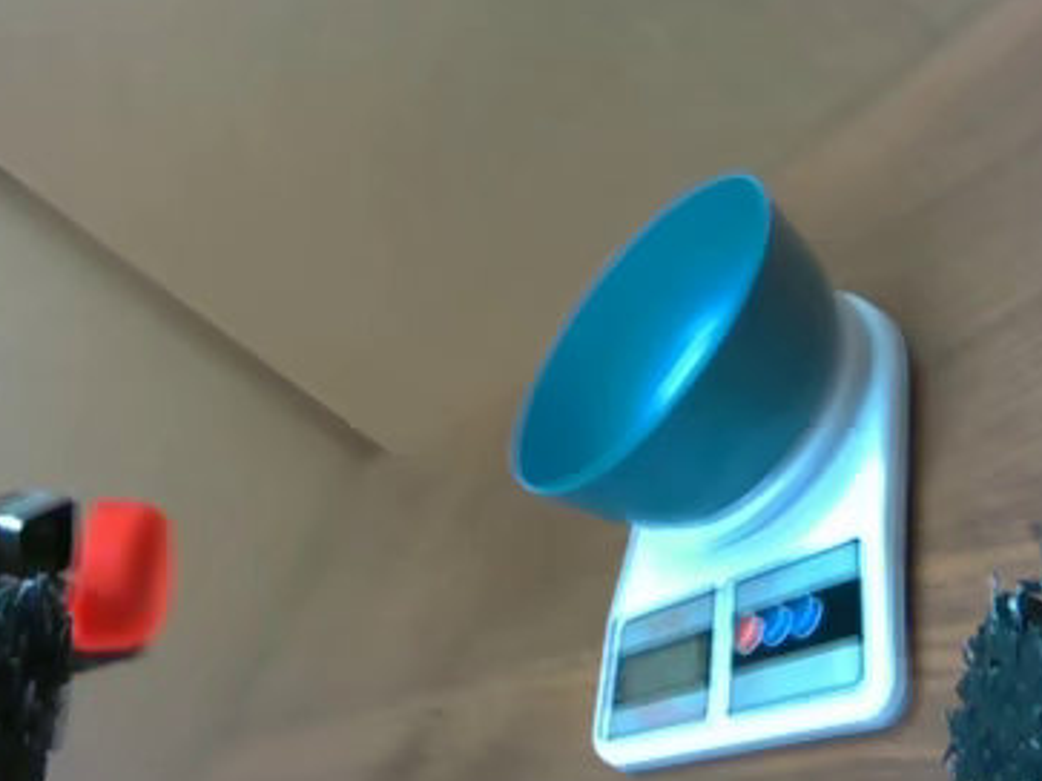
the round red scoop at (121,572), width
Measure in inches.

~1.6 in.

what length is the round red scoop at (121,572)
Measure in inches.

~2.4 in.

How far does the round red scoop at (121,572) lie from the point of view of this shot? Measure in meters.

~0.385 m.

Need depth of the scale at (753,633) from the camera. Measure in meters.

~0.353 m.

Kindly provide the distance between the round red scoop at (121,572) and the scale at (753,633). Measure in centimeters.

~25.6 cm.

